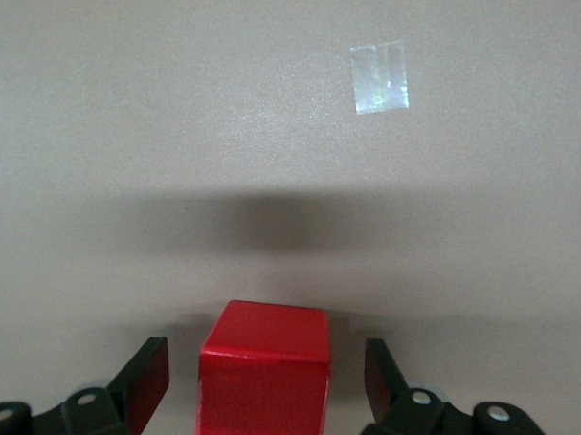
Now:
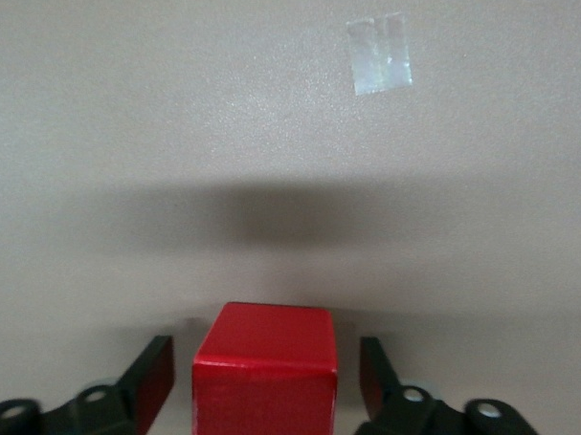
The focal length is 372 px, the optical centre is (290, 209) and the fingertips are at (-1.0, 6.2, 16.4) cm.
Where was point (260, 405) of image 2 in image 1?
[259, 393]
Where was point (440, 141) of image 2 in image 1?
[433, 159]
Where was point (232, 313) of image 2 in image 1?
[235, 310]
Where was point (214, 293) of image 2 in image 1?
[219, 292]
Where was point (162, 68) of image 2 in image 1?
[180, 82]
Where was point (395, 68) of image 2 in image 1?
[394, 91]
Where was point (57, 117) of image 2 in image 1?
[81, 122]
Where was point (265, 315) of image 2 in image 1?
[265, 313]
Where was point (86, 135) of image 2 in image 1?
[107, 140]
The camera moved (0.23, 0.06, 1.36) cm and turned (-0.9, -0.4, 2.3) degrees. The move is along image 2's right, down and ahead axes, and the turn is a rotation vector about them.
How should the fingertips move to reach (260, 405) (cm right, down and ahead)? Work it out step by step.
Same point in image 1: (259, 393)
Lens distortion: small
Without the rotation = (259, 393) rotated by (0.9, 0.4, -2.3) degrees = (269, 387)
Shift in y = 387 - 405 = -18 px
Pixels from centre = 387 - 209 = 178 px
Depth = (focal length · move down - pixels from centre · move ahead) / shift = (372 · 0.06 - 178 · 1.36) / (-18) = (22.32 - 242.08) / (-18) = -219.76 / (-18) = 12.2 cm
Right of the camera = (x - centre x) · depth / focal length = (260 - 290) · 12.2 / 372 = -1.0 cm
Down from the camera = (y - centre y) · depth / focal length = (405 - 209) · 12.2 / 372 = 6.4 cm
Offset = (right, down, depth) - fingertips = (-1.0, 6.4, 12.2) - (-1.0, 6.2, 16.4) = (0.0, 0.2, -4.2) cm
Between the fingers? maybe
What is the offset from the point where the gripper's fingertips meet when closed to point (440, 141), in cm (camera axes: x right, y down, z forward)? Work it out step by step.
Same point in image 1: (433, 159)
Lens distortion: small
Without the rotation = (433, 159) rotated by (0.9, 0.4, -2.3) degrees = (434, 147)
Shift in x = 434 - 440 = -6 px, too small to triangulate
Depth by eye ≈ 15.7 cm
Right of the camera = (x - centre x) · depth / focal length = (440 - 290) · 15.7 / 372 = 6.3 cm
Down from the camera = (y - centre y) · depth / focal length = (141 - 209) · 15.7 / 372 = -2.9 cm
Offset = (right, down, depth) - fingertips = (6.3, -2.9, 15.7) - (-1.0, 6.2, 16.4) = (7.3, -9.1, -0.7) cm
Between the fingers? no
